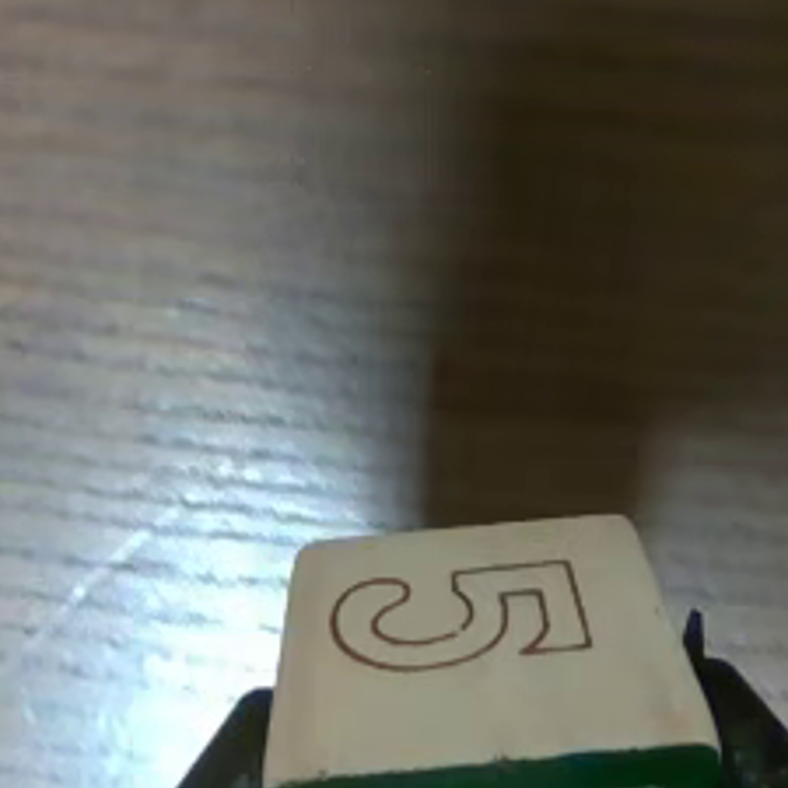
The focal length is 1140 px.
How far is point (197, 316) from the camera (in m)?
0.126
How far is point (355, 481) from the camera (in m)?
0.128
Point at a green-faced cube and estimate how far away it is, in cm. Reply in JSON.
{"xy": [488, 733], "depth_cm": 7.7}
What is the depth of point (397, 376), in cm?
12.6
